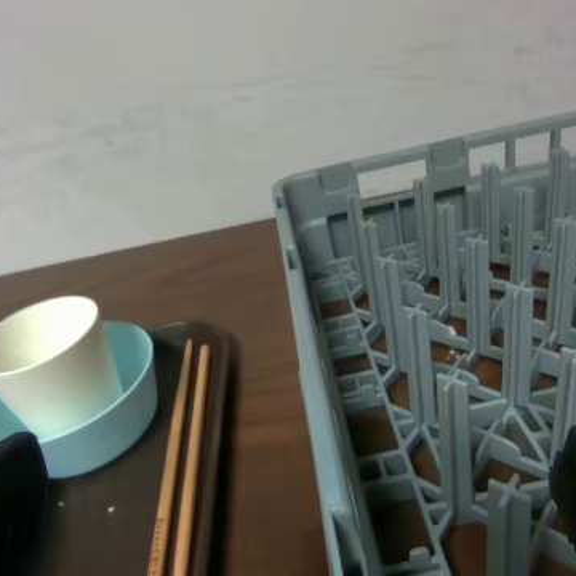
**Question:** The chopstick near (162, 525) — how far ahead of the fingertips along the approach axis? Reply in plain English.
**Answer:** Along the gripper's pointing direction, the chopstick near (162, 525) lies ahead of the fingertips by 128 mm.

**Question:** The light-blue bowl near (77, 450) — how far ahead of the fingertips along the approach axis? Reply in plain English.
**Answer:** Along the gripper's pointing direction, the light-blue bowl near (77, 450) lies ahead of the fingertips by 171 mm.

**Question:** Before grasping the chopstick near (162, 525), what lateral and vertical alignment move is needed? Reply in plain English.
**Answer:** To line the gripper up with the chopstick near (162, 525), it should move 70 mm to the left and 162 mm down.

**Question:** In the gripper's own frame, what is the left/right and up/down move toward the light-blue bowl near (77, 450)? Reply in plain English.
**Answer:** The alignment correction needed for the light-blue bowl near (77, 450) in the gripper's frame is 131 mm to the left and 150 mm down.

